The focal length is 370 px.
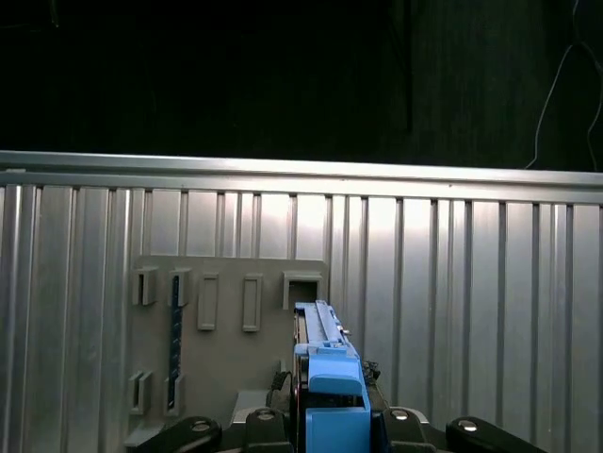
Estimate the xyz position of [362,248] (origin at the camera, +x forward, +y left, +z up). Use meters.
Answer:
(0.414, -0.067, -0.020)

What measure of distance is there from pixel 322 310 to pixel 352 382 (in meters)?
0.093

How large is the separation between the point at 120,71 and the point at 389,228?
1.178 m

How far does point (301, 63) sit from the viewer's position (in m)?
1.225

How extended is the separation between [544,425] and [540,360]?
73mm

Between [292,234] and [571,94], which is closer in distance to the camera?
[292,234]

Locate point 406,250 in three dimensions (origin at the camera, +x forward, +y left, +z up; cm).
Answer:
(41.6, -11.7, -2.2)

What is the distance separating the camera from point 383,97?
122.9 centimetres

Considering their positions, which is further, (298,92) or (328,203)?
(298,92)

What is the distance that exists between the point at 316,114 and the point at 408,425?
1197mm

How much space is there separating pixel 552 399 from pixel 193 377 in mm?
400

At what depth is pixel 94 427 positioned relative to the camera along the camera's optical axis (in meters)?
0.397

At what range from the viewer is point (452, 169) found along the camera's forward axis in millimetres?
417

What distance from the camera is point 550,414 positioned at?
1.363ft

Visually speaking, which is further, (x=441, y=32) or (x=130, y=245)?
(x=441, y=32)

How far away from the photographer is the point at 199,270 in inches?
15.59

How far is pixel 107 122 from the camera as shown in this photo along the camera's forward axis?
120.3 cm

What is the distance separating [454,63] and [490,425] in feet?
4.518

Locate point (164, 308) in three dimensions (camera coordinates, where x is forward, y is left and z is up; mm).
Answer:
(395, 146, -82)

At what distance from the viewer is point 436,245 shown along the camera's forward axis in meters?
0.417

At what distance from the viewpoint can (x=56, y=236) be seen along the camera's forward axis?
1.312ft
